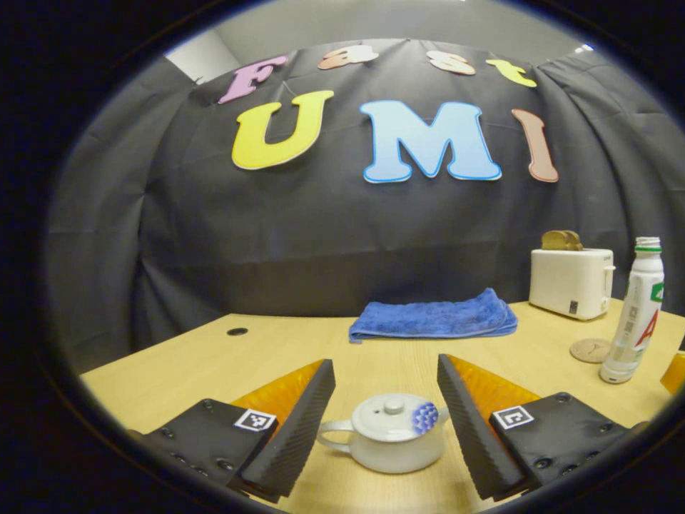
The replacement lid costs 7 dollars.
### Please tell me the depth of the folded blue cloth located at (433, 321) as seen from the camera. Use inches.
16.6

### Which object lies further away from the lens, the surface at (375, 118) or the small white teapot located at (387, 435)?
surface at (375, 118)

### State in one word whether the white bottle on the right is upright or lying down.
Upright

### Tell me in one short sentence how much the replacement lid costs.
The replacement lid costs 7 dollars.

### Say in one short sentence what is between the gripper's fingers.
A small white teapot with a blue pattern is between the gripper's fingers.

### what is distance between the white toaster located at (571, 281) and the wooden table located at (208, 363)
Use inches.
30.3

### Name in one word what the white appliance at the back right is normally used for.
Toasting

